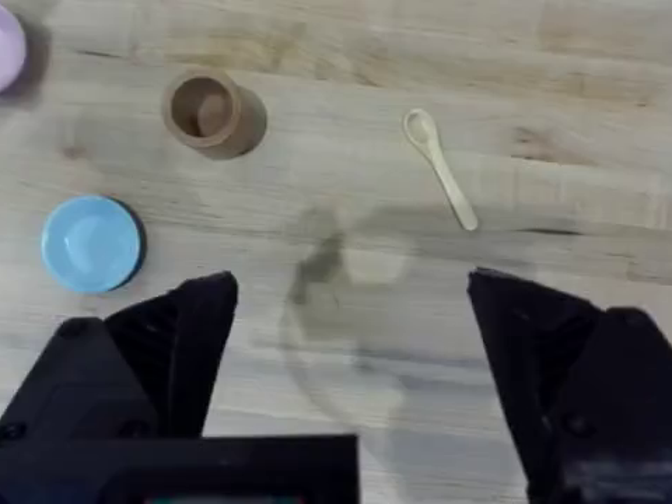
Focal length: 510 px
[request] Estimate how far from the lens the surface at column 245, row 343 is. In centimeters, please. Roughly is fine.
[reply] That's 43 cm.
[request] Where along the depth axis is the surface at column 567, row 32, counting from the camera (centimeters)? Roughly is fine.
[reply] About 42 cm.
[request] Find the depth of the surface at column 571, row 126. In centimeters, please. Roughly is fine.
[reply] It's 43 cm away.
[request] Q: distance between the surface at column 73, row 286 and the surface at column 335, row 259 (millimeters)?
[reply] Close to 212 mm.
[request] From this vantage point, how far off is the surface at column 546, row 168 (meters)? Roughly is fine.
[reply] About 0.43 m.
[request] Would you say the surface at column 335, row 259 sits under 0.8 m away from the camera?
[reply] Yes
